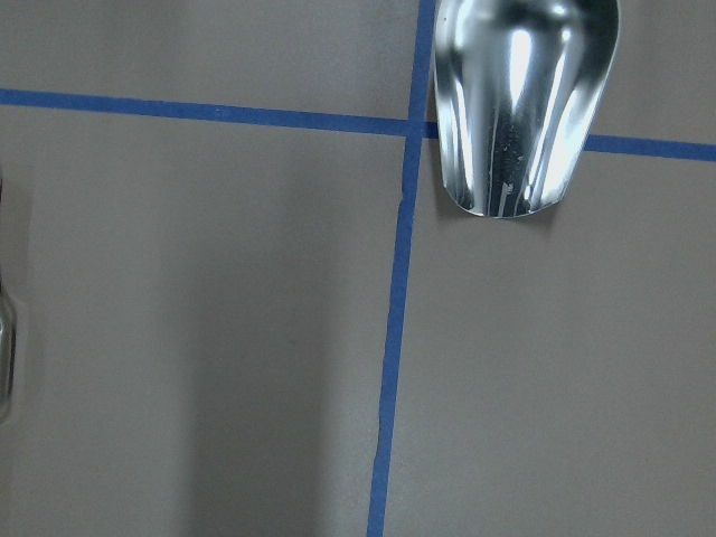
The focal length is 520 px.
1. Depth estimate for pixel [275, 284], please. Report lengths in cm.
32.3 cm
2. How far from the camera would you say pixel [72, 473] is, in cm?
33.3 cm
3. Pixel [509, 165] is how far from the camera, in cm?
28.8 cm
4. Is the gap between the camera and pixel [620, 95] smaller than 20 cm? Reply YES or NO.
NO
